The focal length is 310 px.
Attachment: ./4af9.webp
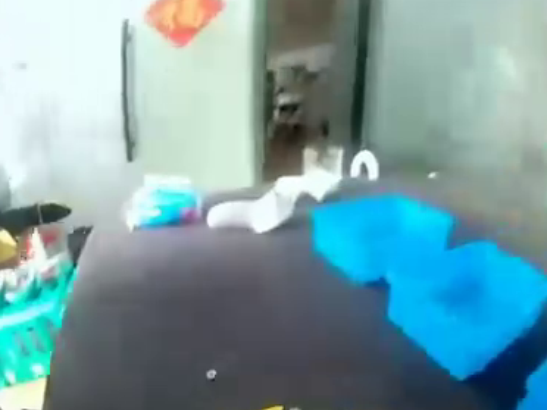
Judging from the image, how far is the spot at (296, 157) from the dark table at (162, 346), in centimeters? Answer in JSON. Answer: {"estimate_cm": 144.5}
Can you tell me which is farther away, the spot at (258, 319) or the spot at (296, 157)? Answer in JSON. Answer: {"estimate": "spot at (296, 157)"}
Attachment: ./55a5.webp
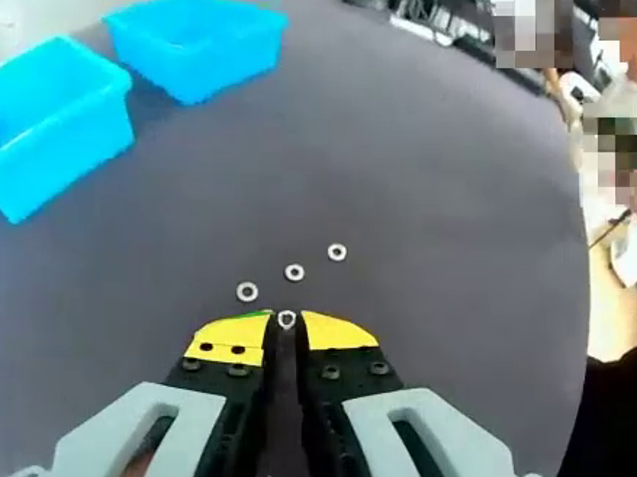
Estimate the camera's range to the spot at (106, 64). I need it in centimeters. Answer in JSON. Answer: {"estimate_cm": 14.4}
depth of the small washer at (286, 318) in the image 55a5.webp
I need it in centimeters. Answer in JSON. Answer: {"estimate_cm": 14.3}
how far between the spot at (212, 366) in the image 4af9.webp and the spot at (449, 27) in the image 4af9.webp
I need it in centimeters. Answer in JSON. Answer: {"estimate_cm": 70.6}
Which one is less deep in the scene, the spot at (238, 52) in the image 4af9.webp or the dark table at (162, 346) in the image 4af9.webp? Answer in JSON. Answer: {"estimate": "dark table at (162, 346) in the image 4af9.webp"}
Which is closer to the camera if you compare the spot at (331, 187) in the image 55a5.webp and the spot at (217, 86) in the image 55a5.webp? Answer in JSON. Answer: {"estimate": "spot at (331, 187) in the image 55a5.webp"}
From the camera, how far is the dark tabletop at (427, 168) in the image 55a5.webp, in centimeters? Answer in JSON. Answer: {"estimate_cm": 22.2}
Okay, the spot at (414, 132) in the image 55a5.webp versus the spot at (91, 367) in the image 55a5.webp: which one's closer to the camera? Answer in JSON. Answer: {"estimate": "spot at (91, 367) in the image 55a5.webp"}
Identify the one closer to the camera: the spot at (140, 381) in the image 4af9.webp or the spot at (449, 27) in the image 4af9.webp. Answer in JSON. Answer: {"estimate": "spot at (140, 381) in the image 4af9.webp"}
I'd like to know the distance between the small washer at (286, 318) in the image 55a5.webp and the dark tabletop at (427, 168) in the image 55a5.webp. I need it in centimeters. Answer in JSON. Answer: {"estimate_cm": 15.5}
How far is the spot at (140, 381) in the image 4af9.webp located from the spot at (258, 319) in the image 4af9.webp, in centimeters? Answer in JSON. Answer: {"estimate_cm": 13.2}
